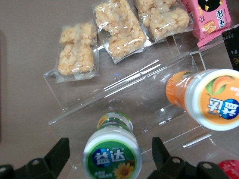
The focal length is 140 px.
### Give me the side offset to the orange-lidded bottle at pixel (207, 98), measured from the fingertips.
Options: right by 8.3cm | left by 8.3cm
right by 8.3cm

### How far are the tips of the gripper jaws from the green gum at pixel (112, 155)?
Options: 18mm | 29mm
29mm

